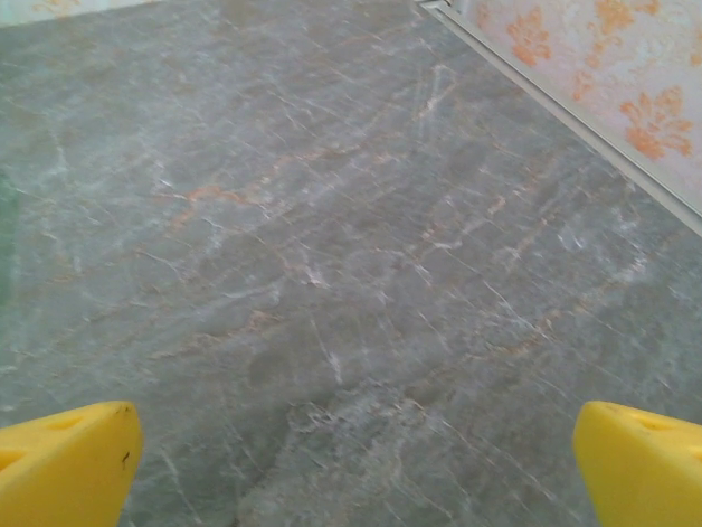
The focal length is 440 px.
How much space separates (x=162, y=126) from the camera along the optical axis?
0.839 feet

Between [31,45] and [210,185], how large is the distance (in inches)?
9.07

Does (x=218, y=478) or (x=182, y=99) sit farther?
(x=182, y=99)

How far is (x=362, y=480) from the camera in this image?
136 millimetres

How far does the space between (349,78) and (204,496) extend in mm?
247

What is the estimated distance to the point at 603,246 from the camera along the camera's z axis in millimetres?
191

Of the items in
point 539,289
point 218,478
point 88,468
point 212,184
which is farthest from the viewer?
point 212,184

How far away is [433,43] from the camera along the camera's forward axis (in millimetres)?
311

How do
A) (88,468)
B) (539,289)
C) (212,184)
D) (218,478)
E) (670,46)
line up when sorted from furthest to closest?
(670,46)
(212,184)
(539,289)
(218,478)
(88,468)

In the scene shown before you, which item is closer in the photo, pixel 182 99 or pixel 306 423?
pixel 306 423

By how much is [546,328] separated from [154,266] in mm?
164

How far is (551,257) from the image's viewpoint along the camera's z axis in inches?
7.42

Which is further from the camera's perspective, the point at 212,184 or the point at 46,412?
the point at 212,184

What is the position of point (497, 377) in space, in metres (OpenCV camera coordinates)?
(0.053, 0.041, 0.156)

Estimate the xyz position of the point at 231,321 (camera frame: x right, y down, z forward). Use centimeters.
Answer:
(-4.7, 2.3, 17.3)

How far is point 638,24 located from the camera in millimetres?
279

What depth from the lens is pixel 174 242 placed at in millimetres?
200

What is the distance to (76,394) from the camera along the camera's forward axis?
156 millimetres

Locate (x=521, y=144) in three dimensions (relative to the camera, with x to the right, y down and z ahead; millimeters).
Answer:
(94, -65, 237)

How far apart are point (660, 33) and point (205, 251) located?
30.4 centimetres

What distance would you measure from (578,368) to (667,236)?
0.287ft

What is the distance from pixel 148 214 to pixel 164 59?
0.514ft

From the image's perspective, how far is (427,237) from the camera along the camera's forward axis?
197 mm
